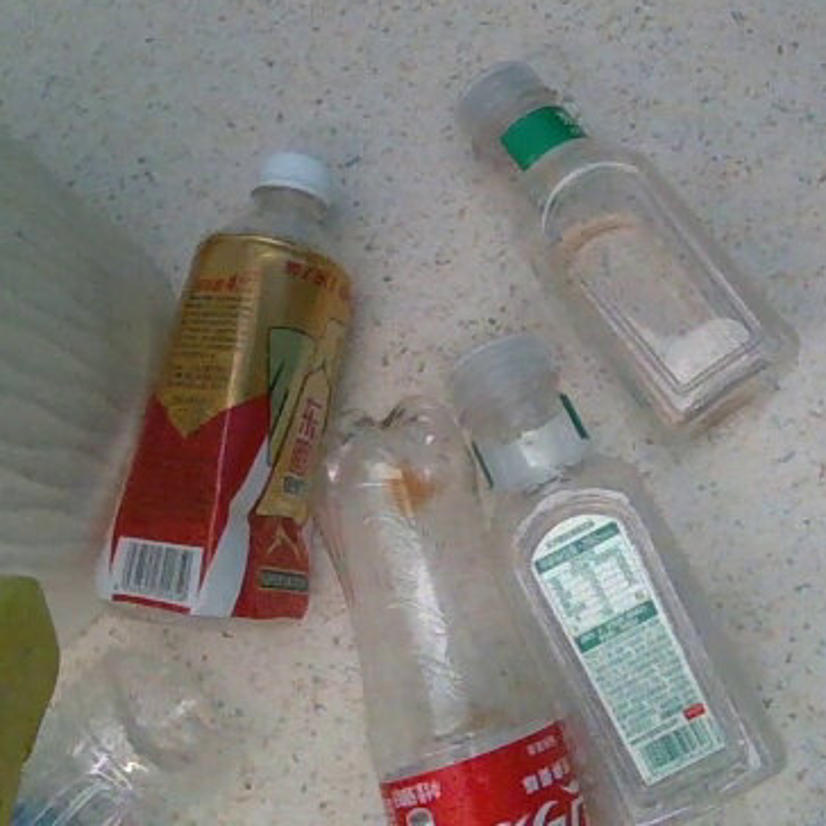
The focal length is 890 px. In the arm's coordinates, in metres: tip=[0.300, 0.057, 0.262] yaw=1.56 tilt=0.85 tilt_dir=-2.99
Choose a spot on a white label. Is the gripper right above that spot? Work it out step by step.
White label: at (620, 625)
Going straight down, the gripper lands at: (599, 630)
Error right in the image ≈ 0.007 m
Error up in the image ≈ 0.002 m
Image right, in the arm's axes = (cos(yaw), sin(yaw)) = (cos(1.56), sin(1.56)) = (0.011, 1.000)
Image up, in the arm's axes = (-sin(yaw), cos(yaw)) = (-1.000, 0.011)
Move = error right × image right + error up × image up = 0.007 × (0.011, 1.000) + 0.002 × (-1.000, 0.011) = (-0.002, 0.007) m
Goal = tip + move = (0.300, 0.057) + (-0.002, 0.007) = (0.298, 0.064) m
Distance to move = √((-0.002)² + 0.007²) = 0.007 m
Lined up (within 0.02 m)? 0.007 < 0.02, so yes
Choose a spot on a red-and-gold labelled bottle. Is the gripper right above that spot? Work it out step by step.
Red-and-gold labelled bottle: at (234, 420)
Going straight down, the gripper lands at: (599, 630)
Error right in the image ≈ -0.120 m
Error up in the image ≈ 0.068 m
Image right, in the arm's axes = (cos(yaw), sin(yaw)) = (cos(1.56), sin(1.56)) = (0.011, 1.000)
Image up, in the arm's axes = (-sin(yaw), cos(yaw)) = (-1.000, 0.011)
Move = error right × image right + error up × image up = -0.120 × (0.011, 1.000) + 0.068 × (-1.000, 0.011) = (-0.069, -0.119) m
Goal = tip + move = (0.300, 0.057) + (-0.069, -0.119) = (0.231, -0.062) m
Distance to move = √((-0.069)² + (-0.119)²) = 0.138 m
Lined up (within 0.02 m)? 0.138 ≥ 0.02, so no
